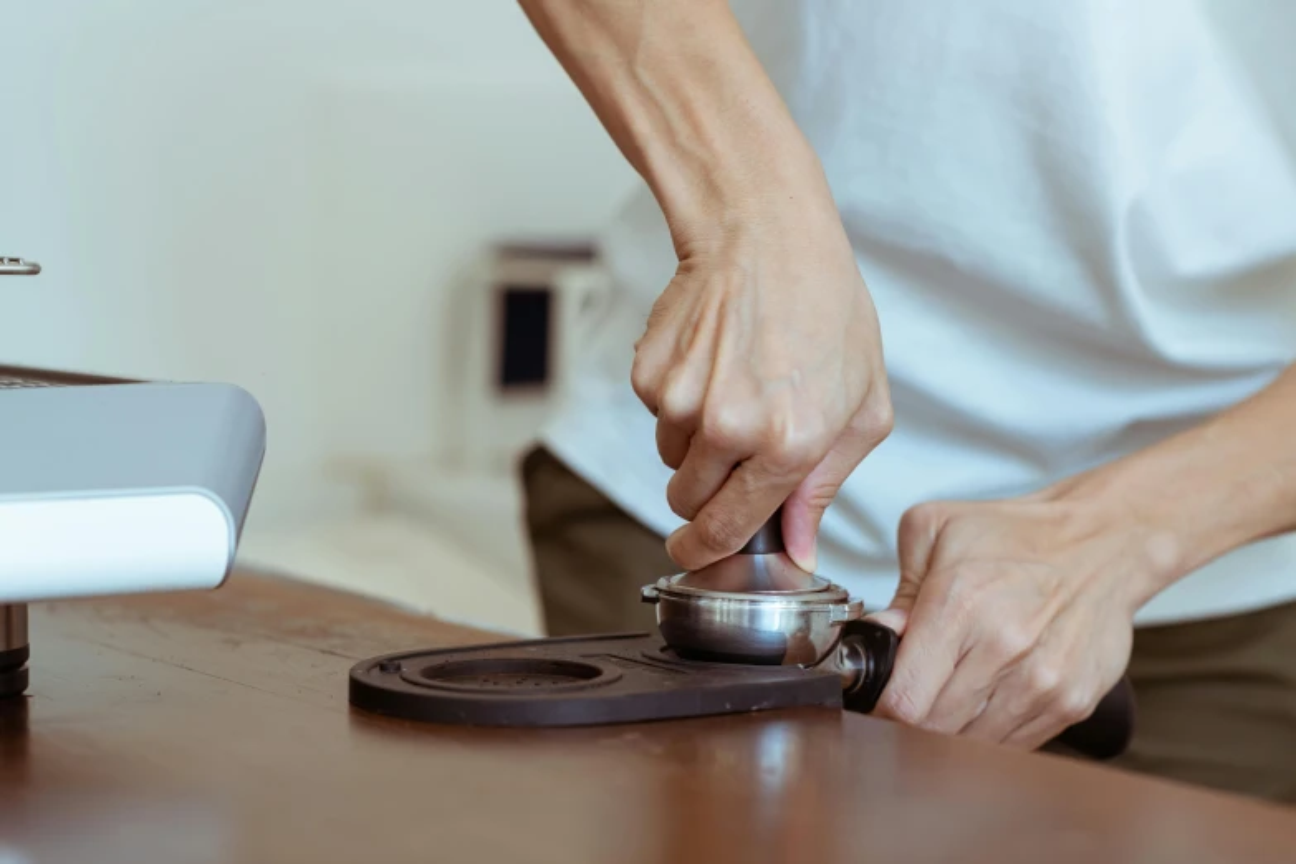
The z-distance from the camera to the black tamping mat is 75 cm.
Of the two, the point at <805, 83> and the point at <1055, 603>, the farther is the point at <805, 83>.
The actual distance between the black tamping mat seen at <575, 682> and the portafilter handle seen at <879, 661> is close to 13 cm.
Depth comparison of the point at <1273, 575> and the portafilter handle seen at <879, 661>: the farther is the point at <1273, 575>.
